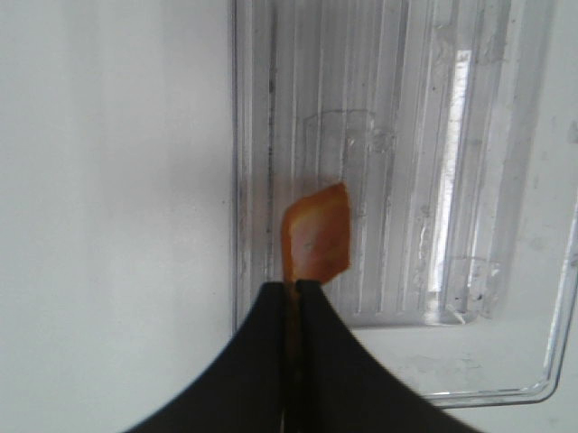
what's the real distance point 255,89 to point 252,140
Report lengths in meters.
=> Around 0.022 meters, point to point.
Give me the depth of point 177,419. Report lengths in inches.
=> It's about 2.4 inches away.
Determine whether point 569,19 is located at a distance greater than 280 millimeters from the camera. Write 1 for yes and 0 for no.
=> 0
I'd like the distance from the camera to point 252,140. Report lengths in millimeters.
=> Its depth is about 196 millimeters.
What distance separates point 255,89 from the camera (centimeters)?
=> 19.0 centimeters from the camera.
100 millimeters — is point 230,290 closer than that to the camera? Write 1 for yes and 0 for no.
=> 0
